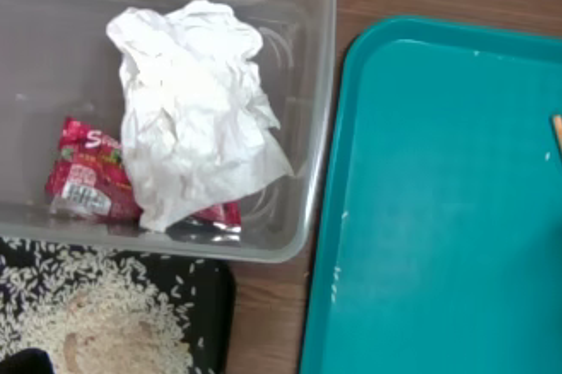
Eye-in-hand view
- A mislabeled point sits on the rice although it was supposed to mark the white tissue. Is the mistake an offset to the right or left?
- Left.
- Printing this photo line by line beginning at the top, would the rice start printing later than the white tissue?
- Yes.
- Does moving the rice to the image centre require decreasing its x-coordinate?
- No.
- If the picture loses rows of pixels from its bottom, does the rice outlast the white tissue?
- No.
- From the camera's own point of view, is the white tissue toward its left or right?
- Left.
